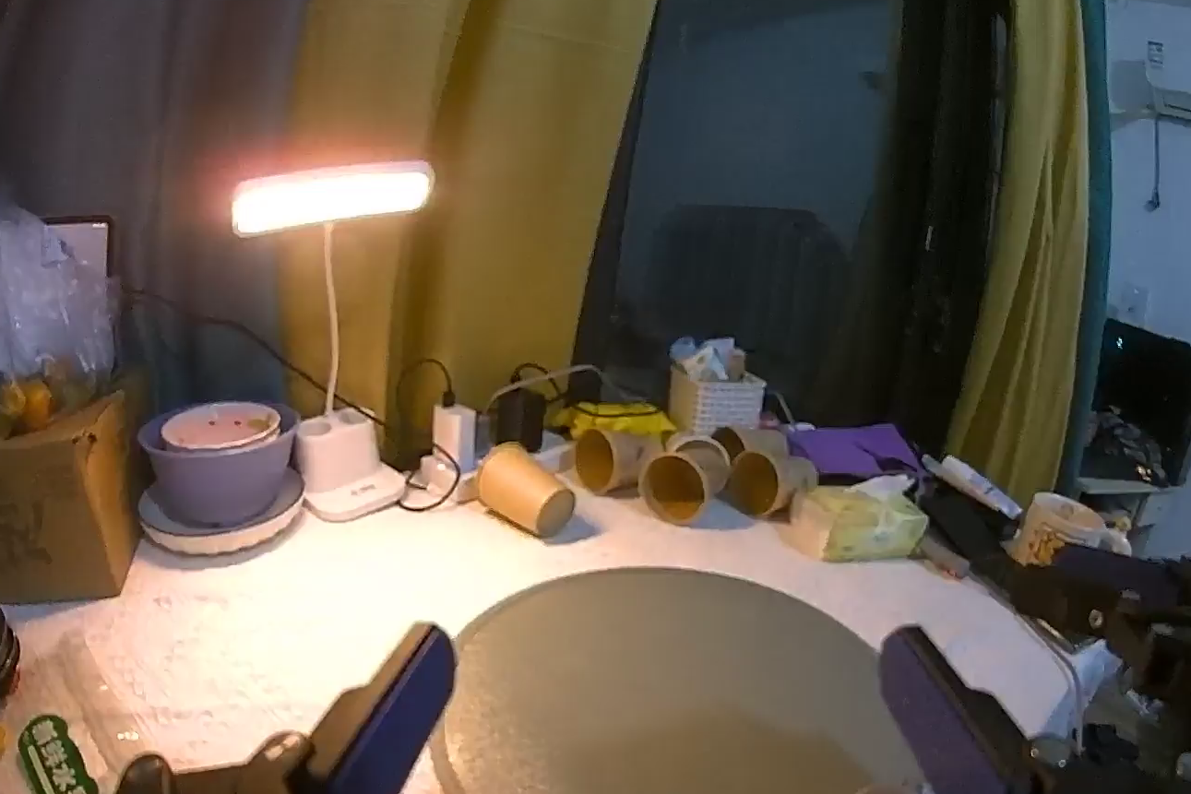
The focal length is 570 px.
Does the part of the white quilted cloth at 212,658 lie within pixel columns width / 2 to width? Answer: no
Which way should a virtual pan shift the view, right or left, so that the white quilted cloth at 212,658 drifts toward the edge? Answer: right
